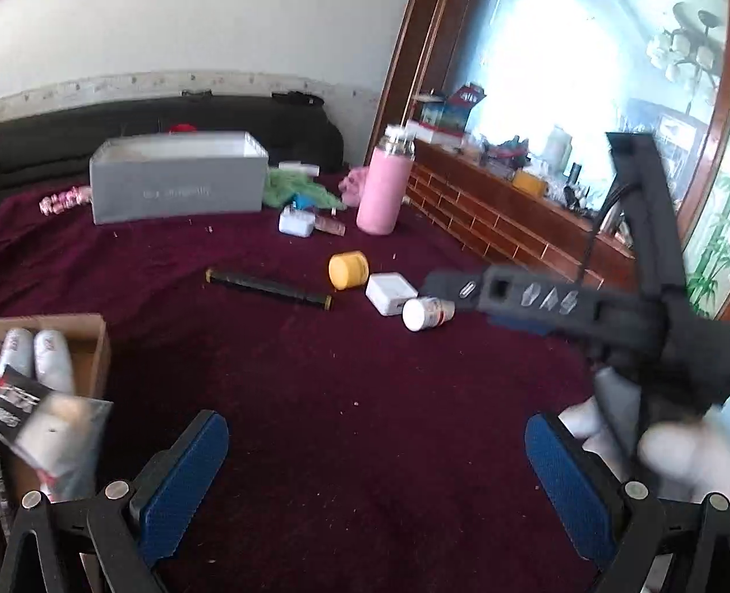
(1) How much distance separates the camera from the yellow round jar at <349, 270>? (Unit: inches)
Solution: 16 inches
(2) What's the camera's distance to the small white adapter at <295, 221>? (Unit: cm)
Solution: 50 centimetres
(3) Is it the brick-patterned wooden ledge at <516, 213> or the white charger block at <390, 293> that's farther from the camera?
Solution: the brick-patterned wooden ledge
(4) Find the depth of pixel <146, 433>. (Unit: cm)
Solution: 20 centimetres
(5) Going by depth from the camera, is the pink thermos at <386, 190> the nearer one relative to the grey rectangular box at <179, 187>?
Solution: no
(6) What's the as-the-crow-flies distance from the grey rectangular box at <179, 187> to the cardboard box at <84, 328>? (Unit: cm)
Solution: 30 centimetres
